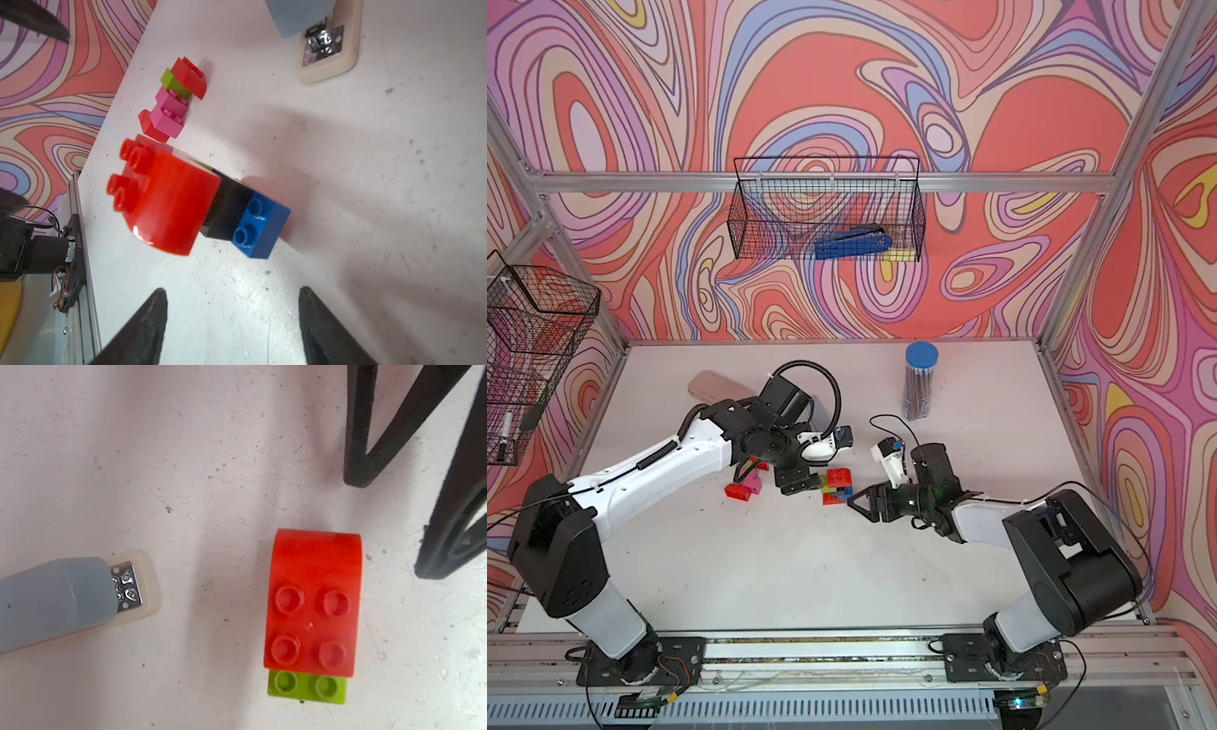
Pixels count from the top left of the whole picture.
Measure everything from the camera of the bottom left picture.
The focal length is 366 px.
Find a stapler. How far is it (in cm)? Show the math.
Location: (25, 614)
Opposite edges: (9, 576), (28, 645)
Span in pixels = sqrt((28 - 9)^2 + (645 - 576)^2) = 72 px
True span ≈ 3.3 cm
Distance from the camera = focal length * true span / span in pixels = 366 * 3.3 / 72 = 16.8 cm
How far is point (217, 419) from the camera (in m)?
0.228
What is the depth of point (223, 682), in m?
0.228
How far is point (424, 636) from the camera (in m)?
0.212
